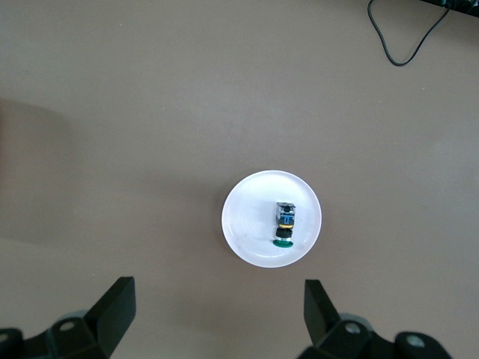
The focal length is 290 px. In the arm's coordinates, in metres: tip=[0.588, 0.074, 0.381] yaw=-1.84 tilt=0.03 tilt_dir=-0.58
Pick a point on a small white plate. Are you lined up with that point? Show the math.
Small white plate: pixel (248, 218)
Where the gripper would land: (232, 194)
Gap right in the image ≈ 0.031 m
Gap up in the image ≈ -0.048 m
Image right, in the arm's axes = (cos(yaw), sin(yaw)) = (cos(-1.84), sin(-1.84)) = (-0.266, -0.964)
Image up, in the arm's axes = (-sin(yaw), cos(yaw)) = (0.964, -0.266)
Move = gap right × image right + gap up × image up = 0.031 × (-0.266, -0.964) + (-0.048) × (0.964, -0.266) = (-0.055, -0.017) m
New position = tip + move = (0.588, 0.074) + (-0.055, -0.017) = (0.533, 0.057) m
Distance to move = √((-0.055)² + (-0.017)²) = 0.058 m
Lined up (within 0.02 m)? 0.058 ≥ 0.02, so no
